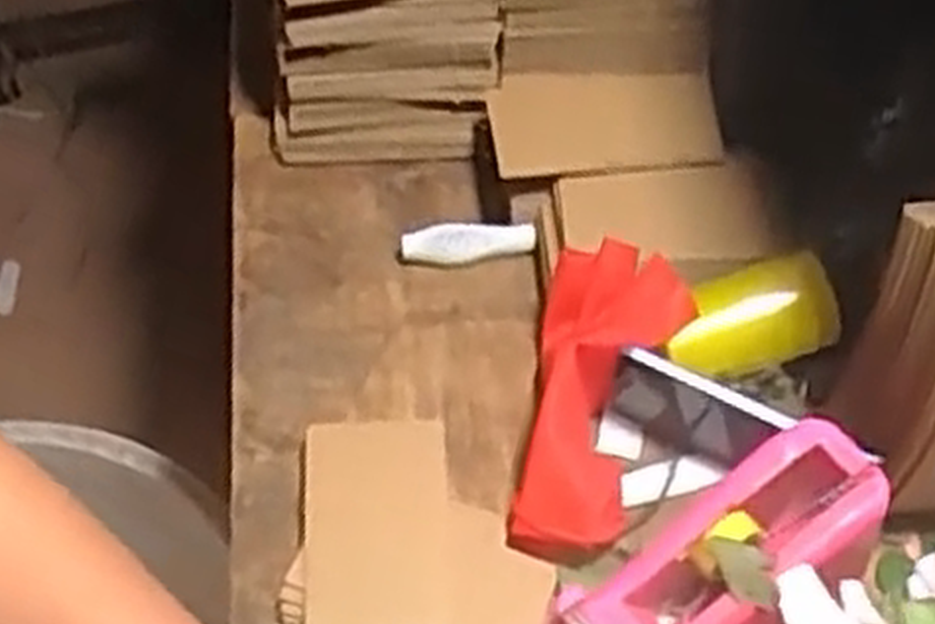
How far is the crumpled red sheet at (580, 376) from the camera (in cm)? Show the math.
Opposite edges: (635, 247), (534, 557)
Actual size ~ 18.9 cm
Size in the image = sqrt((635 - 534)**2 + (557 - 247)**2) = 326 px
Focal length ~ 1350 px
Distance from the camera = focal length * actual size / size in the image = 1350 * 18.9 / 326 = 78.3 cm
